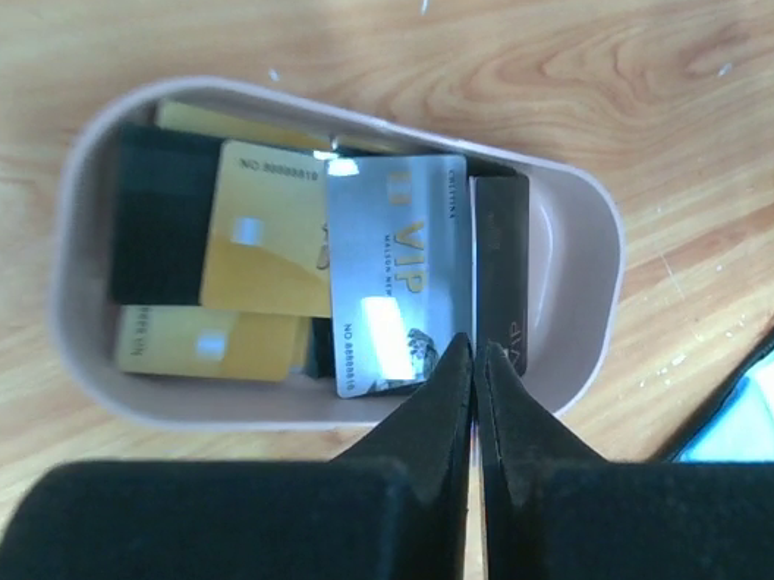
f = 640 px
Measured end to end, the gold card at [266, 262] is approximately 5.4 cm.
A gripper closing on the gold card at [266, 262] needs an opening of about 3.6 cm.
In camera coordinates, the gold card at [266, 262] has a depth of 20.8 cm.
